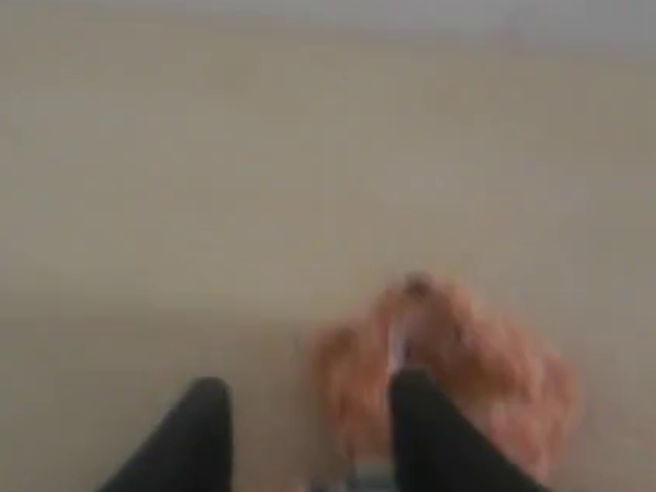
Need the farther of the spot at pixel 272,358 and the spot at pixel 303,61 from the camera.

I think the spot at pixel 303,61.

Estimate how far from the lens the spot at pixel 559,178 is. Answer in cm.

Close to 53.8 cm.

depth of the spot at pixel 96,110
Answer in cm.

Close to 54.0 cm.

